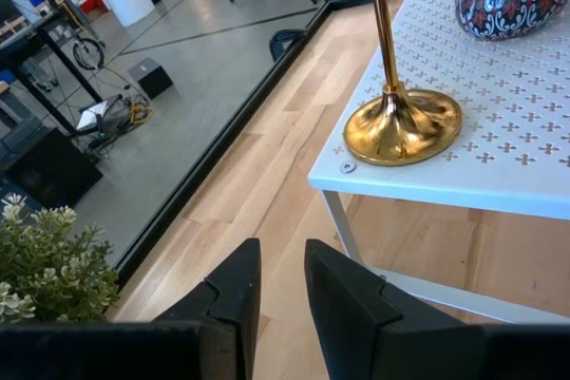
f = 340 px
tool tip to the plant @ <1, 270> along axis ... 5 inches
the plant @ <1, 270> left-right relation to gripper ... Left
